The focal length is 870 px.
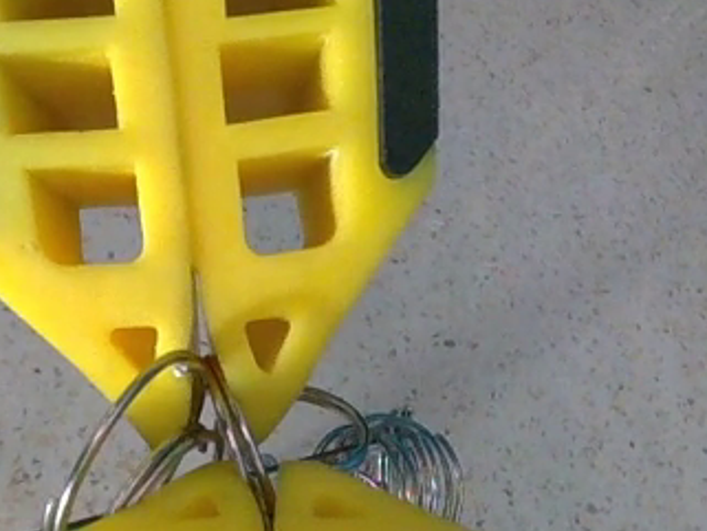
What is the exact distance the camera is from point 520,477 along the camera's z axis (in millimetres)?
359

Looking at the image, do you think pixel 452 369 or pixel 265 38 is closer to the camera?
pixel 265 38

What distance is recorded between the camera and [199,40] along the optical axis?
7.9 cm

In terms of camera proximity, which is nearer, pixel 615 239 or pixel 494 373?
pixel 494 373

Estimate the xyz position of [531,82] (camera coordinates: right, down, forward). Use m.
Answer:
(0.096, -0.099, 0.472)

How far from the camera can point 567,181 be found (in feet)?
1.468

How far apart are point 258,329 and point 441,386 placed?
0.274 meters

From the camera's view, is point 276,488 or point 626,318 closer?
point 276,488

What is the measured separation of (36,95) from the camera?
3.31 inches

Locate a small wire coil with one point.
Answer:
(408, 454)

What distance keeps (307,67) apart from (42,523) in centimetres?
22.8

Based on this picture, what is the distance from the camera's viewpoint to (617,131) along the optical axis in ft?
1.588

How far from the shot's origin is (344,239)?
89 millimetres

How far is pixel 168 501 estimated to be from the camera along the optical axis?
8.1 centimetres

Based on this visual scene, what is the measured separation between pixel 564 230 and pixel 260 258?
362mm

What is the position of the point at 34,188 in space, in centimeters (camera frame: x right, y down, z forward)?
(-3.2, -0.8, 8.2)

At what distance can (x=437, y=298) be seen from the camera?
1.244 feet

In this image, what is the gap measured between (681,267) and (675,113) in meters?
0.108
